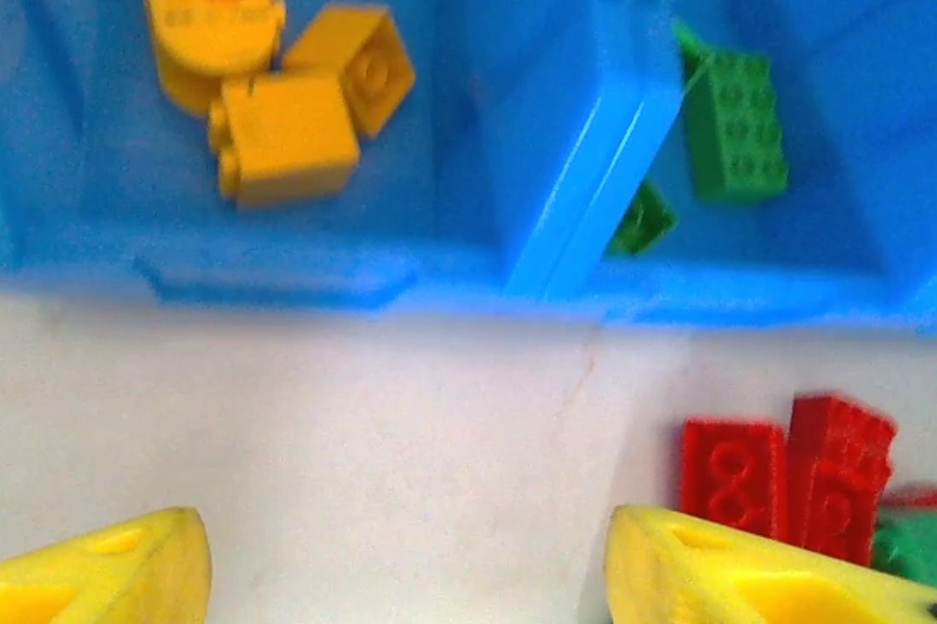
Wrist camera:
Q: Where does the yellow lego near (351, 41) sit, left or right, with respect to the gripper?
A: Left.
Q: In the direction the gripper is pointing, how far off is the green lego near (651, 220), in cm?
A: About 17.5 centimetres.
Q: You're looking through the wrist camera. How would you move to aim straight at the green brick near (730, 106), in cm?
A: Right by 13.7 centimetres, up by 2.1 centimetres.
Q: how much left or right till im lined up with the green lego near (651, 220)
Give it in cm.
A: Right by 9.5 centimetres.
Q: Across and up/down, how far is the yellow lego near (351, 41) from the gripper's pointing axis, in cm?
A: Left by 1.8 centimetres, up by 5.0 centimetres.
